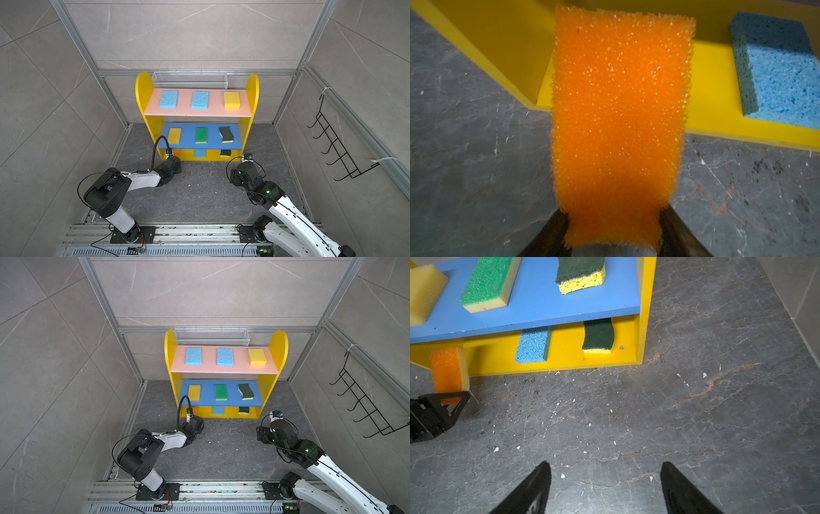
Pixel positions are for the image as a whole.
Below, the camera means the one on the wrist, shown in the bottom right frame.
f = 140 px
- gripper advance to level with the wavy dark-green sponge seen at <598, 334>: 27 centimeters
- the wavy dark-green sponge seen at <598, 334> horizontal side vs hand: left
